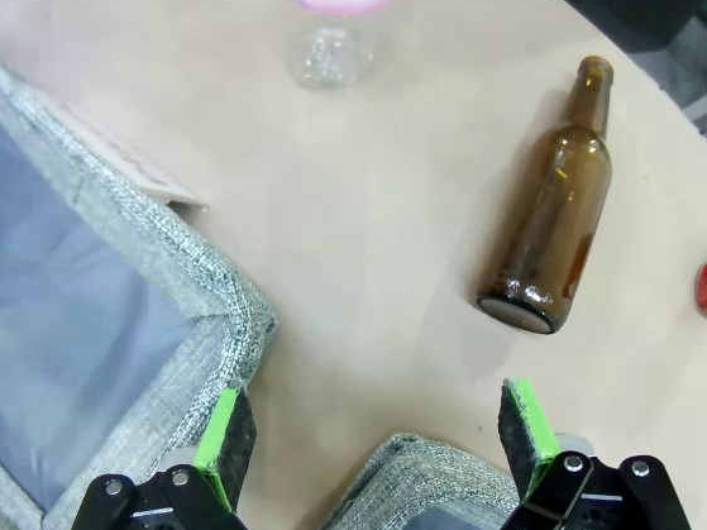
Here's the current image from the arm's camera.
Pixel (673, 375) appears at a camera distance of twenty-eight centimetres.
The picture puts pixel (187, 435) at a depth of fifteen centimetres.
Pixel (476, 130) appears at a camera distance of twenty-eight centimetres.
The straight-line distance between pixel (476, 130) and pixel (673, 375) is twenty-three centimetres.
